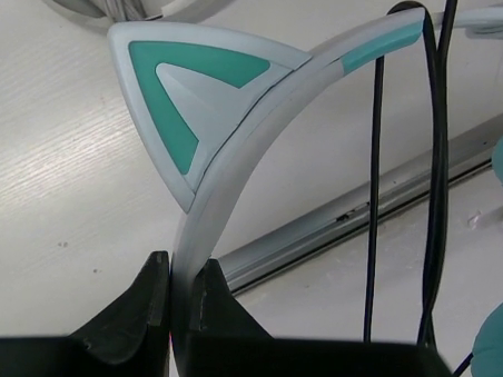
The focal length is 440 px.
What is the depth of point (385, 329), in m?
0.455
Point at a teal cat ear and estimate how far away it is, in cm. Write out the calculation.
Pixel: (194, 80)
Edge pixels: (115, 27), (237, 125)
Size in pixels = sqrt((237 - 115)^2 + (125 - 27)^2) = 156 px
Real size ≈ 4.1 cm
Depth = focal length * real size / size in pixels = 440 * 4.1 / 156 = 11.6 cm
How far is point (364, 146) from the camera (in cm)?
42.5
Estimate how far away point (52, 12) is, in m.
0.385
